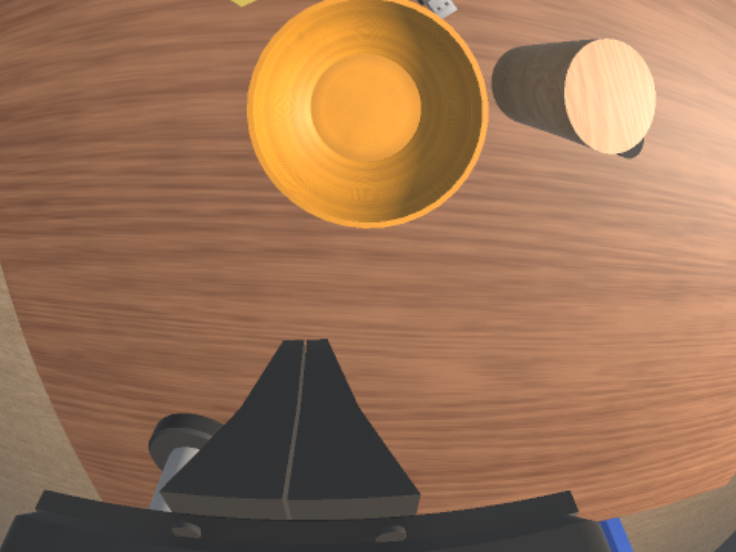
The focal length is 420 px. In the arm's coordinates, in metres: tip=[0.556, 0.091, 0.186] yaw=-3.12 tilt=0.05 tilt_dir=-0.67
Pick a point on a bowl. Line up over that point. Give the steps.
Bowl: at (367, 111)
Spot straight below the gripper: (327, 203)
Error right in the image ≈ 0.023 m
Error up in the image ≈ 0.054 m
Image right, in the arm's axes = (cos(yaw), sin(yaw)) = (cos(-3.12), sin(-3.12)) = (-1.000, -0.022)
Image up, in the arm's axes = (-sin(yaw), cos(yaw)) = (0.022, -1.000)
Move = error right * image right + error up * image up = 0.023 * (-1.000, -0.022) + 0.054 * (0.022, -1.000) = (-0.022, -0.055) m
New position = tip + move = (0.556, 0.091) + (-0.022, -0.055) = (0.534, 0.036) m
Length of the move = sqrt((-0.022)^2 + (-0.055)^2) = 0.059 m
Lined up to begin with (within 0.02 m)? 0.059 >= 0.02, so no
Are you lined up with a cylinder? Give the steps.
Cylinder: at (578, 91)
Spot straight below the gripper: (327, 203)
Error right in the image ≈ 0.101 m
Error up in the image ≈ 0.072 m
Image right, in the arm's axes = (cos(yaw), sin(yaw)) = (cos(-3.12), sin(-3.12)) = (-1.000, -0.022)
Image up, in the arm's axes = (-sin(yaw), cos(yaw)) = (0.022, -1.000)
Move = error right * image right + error up * image up = 0.101 * (-1.000, -0.022) + 0.072 * (0.022, -1.000) = (-0.099, -0.074) m
New position = tip + move = (0.556, 0.091) + (-0.099, -0.074) = (0.457, 0.017) m
Length of the move = sqrt((-0.099)^2 + (-0.074)^2) = 0.124 m
Lined up (within 0.02 m)? 0.124 >= 0.02, so no
